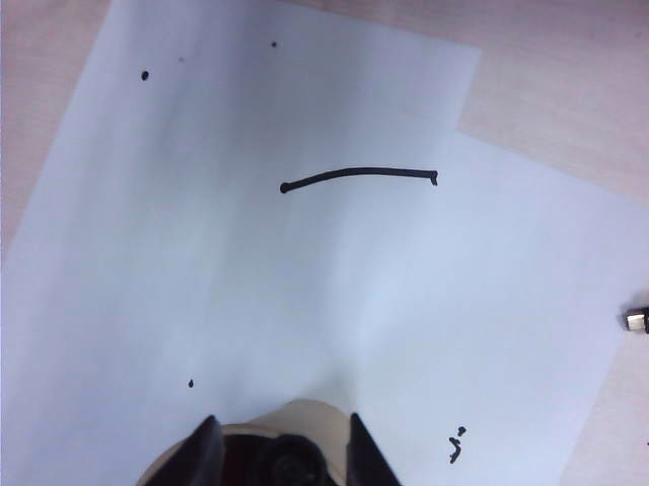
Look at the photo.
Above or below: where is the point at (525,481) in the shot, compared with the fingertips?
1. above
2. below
2.
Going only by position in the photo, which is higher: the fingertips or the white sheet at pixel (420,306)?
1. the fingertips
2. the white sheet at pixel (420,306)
2.
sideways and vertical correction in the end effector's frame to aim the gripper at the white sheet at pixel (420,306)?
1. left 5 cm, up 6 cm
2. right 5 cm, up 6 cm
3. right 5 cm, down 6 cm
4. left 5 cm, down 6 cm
3.
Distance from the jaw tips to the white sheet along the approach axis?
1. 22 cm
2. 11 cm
2.
